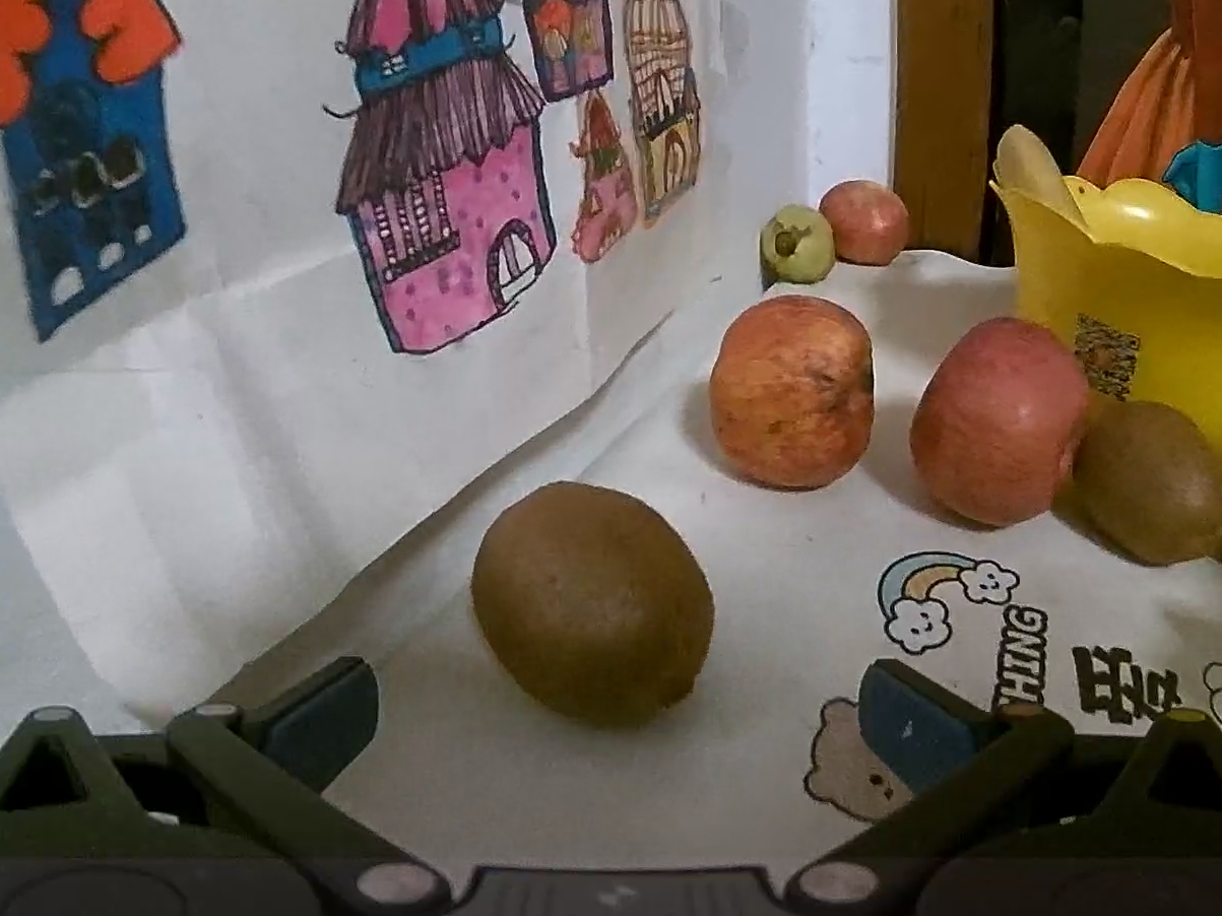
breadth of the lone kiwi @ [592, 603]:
5.3 centimeters
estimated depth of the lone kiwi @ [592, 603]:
16.5 centimeters
